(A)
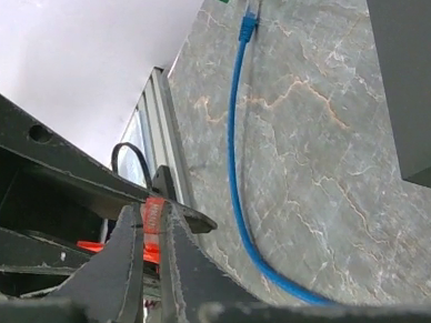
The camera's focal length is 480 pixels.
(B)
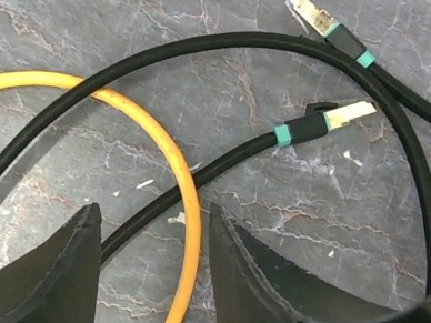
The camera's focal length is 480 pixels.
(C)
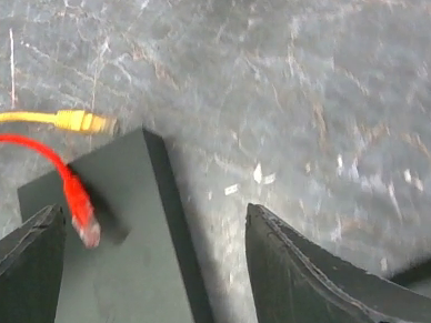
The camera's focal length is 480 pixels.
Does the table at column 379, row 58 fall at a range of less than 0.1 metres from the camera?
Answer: no
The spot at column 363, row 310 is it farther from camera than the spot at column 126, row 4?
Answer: no
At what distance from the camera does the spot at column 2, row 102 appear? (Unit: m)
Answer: 0.355 metres
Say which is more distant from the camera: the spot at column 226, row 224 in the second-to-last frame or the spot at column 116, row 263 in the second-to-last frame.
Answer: the spot at column 116, row 263 in the second-to-last frame
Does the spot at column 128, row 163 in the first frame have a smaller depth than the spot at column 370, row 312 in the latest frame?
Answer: no
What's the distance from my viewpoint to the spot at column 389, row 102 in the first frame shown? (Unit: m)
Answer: 0.252 metres
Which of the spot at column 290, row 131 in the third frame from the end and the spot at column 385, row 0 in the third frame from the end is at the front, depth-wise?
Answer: the spot at column 385, row 0 in the third frame from the end
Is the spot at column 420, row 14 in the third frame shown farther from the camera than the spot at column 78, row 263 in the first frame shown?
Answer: yes
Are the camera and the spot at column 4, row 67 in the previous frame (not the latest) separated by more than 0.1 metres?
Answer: yes
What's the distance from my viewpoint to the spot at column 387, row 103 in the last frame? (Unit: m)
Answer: 0.245 metres
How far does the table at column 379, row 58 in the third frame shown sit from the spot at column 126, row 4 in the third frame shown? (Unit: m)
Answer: 0.170 metres
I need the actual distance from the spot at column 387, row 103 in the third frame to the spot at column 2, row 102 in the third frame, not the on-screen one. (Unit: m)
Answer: 0.271 metres
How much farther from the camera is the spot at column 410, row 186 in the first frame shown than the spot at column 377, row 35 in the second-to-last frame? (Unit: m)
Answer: 0.042 metres
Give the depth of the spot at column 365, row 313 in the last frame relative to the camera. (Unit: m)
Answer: 0.069 metres
